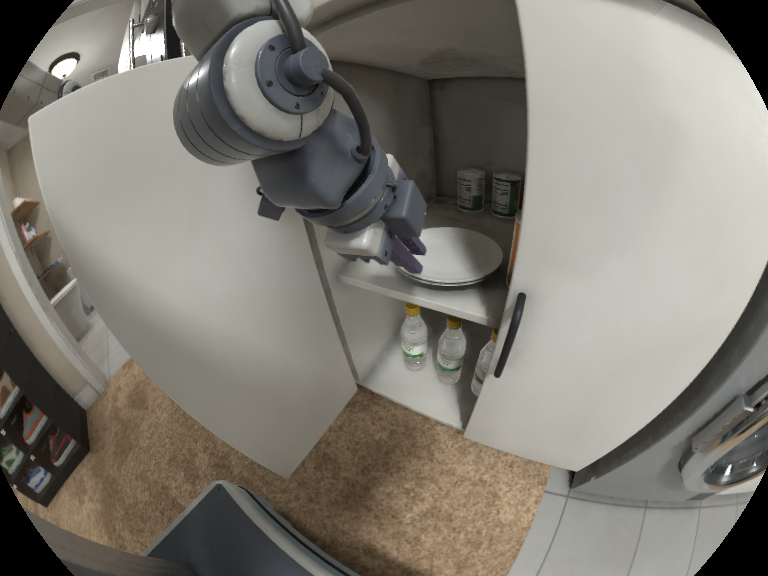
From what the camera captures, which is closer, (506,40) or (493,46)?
(506,40)

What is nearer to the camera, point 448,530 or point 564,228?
point 564,228

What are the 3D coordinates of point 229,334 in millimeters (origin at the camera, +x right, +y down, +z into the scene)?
(-208, 63, 296)

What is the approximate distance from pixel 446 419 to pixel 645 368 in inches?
17.75

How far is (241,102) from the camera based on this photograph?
6.1cm

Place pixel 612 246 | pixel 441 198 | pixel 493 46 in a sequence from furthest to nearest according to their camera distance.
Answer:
1. pixel 441 198
2. pixel 493 46
3. pixel 612 246

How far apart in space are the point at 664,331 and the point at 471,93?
2.276 ft

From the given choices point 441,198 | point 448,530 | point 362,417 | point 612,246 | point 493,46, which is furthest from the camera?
point 441,198

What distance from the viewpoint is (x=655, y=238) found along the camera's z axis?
0.13m

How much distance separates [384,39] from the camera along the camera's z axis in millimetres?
236

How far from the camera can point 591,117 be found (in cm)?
11.7

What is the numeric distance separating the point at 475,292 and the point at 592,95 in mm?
313

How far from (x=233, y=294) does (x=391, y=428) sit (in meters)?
0.56

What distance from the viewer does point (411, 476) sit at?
0.52m

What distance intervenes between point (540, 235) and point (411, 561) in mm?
678

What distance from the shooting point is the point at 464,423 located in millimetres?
522

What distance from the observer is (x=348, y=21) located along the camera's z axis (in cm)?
16.7

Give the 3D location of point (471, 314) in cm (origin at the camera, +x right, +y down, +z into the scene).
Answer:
(12.4, 3.7, 34.5)

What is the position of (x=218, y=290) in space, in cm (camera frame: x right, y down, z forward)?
(-20.6, 0.3, 27.1)

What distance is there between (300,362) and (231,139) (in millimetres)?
419

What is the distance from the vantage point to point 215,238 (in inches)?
9.96

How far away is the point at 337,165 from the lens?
117 millimetres

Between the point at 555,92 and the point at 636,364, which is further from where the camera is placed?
the point at 636,364
